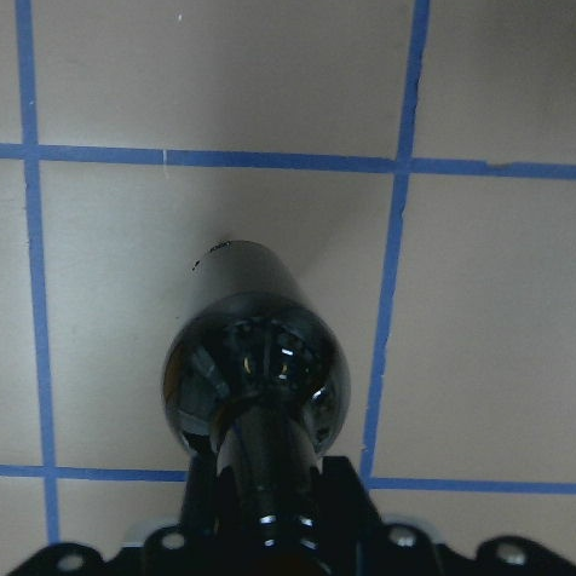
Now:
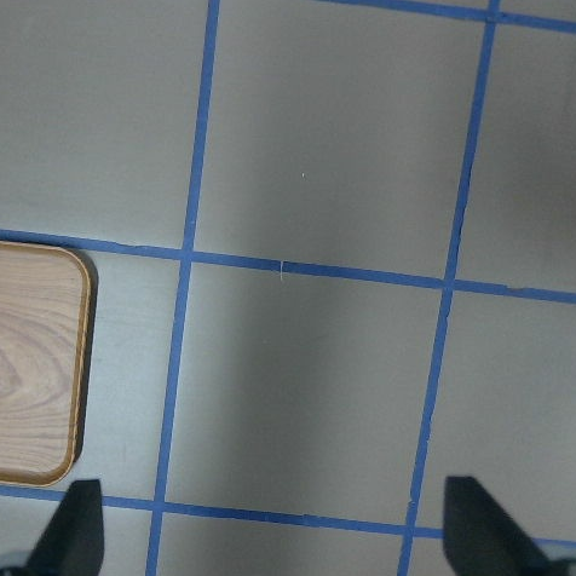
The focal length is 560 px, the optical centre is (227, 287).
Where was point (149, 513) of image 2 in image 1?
[40, 481]
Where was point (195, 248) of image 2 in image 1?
[41, 141]
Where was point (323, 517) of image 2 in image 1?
hidden
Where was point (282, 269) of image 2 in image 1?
[166, 161]
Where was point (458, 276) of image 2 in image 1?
[415, 155]
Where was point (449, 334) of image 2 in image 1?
[407, 234]
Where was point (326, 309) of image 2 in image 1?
[233, 211]
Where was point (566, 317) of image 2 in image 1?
[573, 199]
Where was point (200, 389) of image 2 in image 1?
[78, 329]
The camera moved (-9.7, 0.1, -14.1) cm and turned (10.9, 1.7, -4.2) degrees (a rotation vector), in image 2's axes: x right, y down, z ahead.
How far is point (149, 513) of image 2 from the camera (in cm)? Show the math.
Same point in image 1: (40, 481)
Lens distortion: small
Corrected for the turn = (40, 481) rotated by (-10.9, -1.7, 4.2) degrees = (-16, 596)
Shift in x = -16 - 149 = -165 px
Pixels from centre = -16 - 227 = -243 px
Depth = (focal length * move right - pixels from centre * move ahead) / shift = (560 * (-9.7) - (-243) * (-14.1)) / (-165) = (-5432 - 3426.3) / (-165) = -8858.3 / (-165) = 53.7 cm
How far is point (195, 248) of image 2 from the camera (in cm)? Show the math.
Same point in image 1: (41, 141)
Lens distortion: small
Corrected for the turn = (41, 141) rotated by (-10.9, -1.7, 4.2) degrees = (36, 236)
Shift in x = 36 - 195 = -159 px
Pixels from centre = 36 - 227 = -191 px
Depth = (focal length * move right - pixels from centre * move ahead) / shift = (560 * (-9.7) - (-191) * (-14.1)) / (-159) = (-5432 - 2693.1) / (-159) = -8125.1 / (-159) = 51.1 cm
